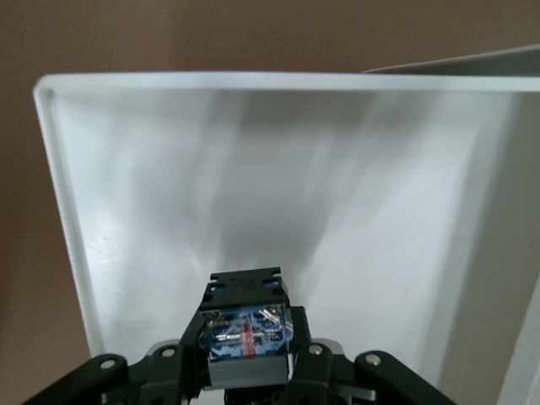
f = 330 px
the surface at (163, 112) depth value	16.0 cm
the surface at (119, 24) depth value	25.6 cm
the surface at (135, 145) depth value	16.2 cm
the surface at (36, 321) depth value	32.1 cm
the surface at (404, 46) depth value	31.3 cm
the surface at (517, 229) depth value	19.0 cm
